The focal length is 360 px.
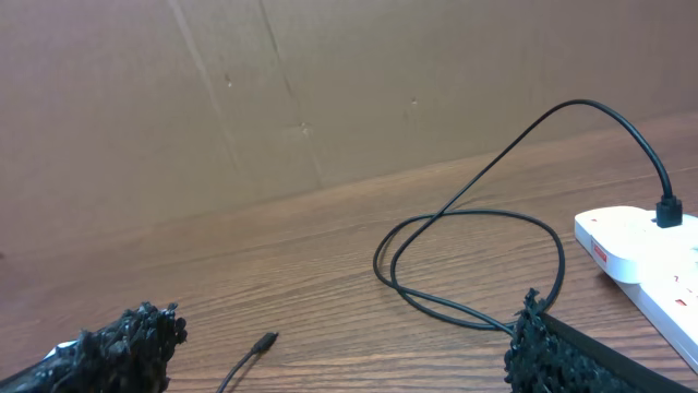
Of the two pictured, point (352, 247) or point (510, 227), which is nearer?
point (510, 227)

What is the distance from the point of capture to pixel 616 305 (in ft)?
0.920

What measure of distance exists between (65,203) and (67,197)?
0.77 inches

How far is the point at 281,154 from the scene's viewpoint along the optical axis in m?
0.645

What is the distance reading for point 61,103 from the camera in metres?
0.650

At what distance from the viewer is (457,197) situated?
1.602ft

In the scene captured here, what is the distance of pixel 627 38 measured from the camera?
0.504 metres

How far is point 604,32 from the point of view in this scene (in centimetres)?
50.4

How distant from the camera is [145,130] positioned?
655 millimetres

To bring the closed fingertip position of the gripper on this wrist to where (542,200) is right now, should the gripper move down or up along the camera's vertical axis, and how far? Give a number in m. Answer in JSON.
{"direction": "up", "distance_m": 0.028}

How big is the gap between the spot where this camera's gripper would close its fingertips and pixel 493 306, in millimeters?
265

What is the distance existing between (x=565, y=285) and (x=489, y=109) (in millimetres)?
338

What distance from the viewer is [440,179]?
1.832 feet

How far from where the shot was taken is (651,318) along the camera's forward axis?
257 mm

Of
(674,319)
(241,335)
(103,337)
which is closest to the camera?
(103,337)

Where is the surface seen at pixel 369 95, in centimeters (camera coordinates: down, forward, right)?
(-16.3, 58.1, 3.8)

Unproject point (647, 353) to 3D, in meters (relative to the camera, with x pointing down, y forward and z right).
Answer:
(0.110, 0.243, 0.209)

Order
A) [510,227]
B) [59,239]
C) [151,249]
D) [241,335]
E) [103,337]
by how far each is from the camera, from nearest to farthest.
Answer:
[103,337] < [241,335] < [510,227] < [151,249] < [59,239]

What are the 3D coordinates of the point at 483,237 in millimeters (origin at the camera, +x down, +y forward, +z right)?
(49, 404, 158)

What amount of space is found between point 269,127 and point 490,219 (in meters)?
0.395

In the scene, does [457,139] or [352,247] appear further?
[457,139]

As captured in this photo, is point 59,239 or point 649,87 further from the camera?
point 59,239

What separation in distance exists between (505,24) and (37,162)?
90.4 centimetres

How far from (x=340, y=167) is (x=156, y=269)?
348 millimetres

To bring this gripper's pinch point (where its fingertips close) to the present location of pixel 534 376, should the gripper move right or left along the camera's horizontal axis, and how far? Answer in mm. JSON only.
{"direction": "right", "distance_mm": 46}

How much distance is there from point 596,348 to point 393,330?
27.1 centimetres

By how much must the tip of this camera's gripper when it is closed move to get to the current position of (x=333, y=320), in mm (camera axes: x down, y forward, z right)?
(92, 261, -13)
